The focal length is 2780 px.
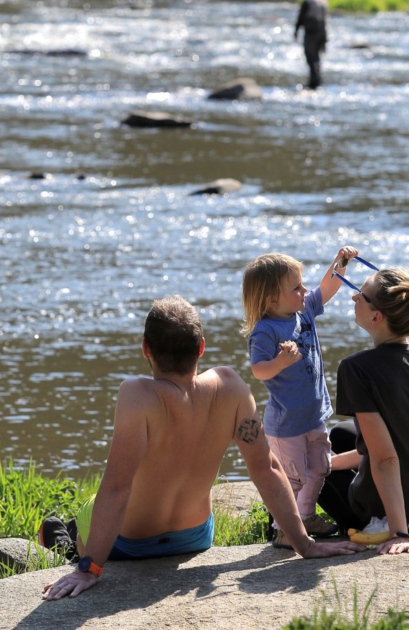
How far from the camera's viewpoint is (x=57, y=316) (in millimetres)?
21309

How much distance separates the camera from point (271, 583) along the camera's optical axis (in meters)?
9.14

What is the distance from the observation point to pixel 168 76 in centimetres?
4929

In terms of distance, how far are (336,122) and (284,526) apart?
3097cm

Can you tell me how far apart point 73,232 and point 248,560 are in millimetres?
16933

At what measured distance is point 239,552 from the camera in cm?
1030

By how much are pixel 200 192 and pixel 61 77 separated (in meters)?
18.6

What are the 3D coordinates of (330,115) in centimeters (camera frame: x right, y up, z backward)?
(189, 297, -4157)

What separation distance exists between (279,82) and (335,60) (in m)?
5.99

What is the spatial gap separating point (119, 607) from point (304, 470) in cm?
181

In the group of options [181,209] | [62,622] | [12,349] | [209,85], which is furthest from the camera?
[209,85]

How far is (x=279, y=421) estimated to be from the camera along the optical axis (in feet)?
34.5

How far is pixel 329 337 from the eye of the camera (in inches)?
802

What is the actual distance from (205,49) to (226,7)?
710 inches

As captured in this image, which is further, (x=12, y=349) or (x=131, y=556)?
(x=12, y=349)

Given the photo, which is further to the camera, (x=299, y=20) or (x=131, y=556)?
(x=299, y=20)

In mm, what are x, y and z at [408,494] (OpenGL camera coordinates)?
(736, -648, -10046)

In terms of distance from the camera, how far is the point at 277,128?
3911cm

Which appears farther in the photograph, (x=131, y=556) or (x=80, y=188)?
(x=80, y=188)

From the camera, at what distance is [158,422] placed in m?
9.41

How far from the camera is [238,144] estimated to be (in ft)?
120

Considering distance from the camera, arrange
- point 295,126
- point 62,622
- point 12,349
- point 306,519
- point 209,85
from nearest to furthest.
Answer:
point 62,622 < point 306,519 < point 12,349 < point 295,126 < point 209,85

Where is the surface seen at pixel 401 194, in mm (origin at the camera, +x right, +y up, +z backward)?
(2159, 1325, -30545)
